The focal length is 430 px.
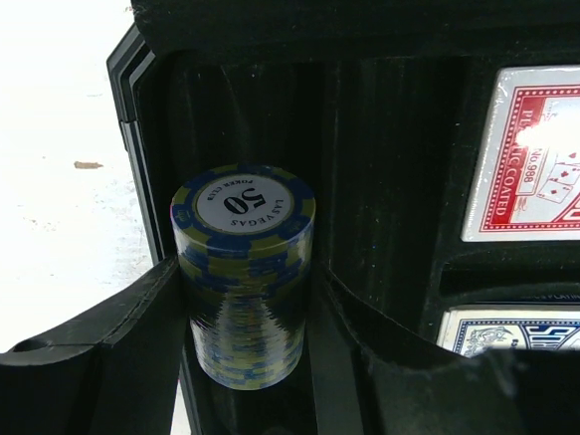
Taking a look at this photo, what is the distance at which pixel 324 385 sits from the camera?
0.10m

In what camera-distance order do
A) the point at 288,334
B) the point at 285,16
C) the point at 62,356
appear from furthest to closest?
the point at 288,334 > the point at 285,16 > the point at 62,356

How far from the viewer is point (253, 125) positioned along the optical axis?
147 mm

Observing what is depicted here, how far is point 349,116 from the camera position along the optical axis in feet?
0.48

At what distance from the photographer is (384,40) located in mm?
117

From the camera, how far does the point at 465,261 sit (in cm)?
17.9

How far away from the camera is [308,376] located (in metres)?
0.21

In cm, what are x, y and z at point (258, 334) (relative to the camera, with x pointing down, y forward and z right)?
(3.5, 12.8, -1.0)

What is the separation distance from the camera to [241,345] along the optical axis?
5.15 inches

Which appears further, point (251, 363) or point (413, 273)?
point (413, 273)

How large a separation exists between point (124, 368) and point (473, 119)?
12.7 centimetres

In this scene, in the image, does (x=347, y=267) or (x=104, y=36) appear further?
(x=347, y=267)

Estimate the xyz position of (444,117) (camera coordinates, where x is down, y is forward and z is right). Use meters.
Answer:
(-0.033, 0.146, 0.051)

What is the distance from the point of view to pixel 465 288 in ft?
0.61

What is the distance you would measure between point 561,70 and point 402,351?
11.1cm

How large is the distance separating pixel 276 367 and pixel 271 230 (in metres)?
0.05

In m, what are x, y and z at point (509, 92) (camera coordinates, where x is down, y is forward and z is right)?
(-0.039, 0.138, 0.068)

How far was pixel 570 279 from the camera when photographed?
7.21 inches

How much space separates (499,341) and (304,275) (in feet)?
0.39

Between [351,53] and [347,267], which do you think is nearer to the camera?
[351,53]

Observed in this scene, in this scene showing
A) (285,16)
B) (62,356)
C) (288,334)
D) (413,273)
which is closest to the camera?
(62,356)

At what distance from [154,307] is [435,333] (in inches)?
5.49

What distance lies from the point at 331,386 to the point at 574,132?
11.8 centimetres
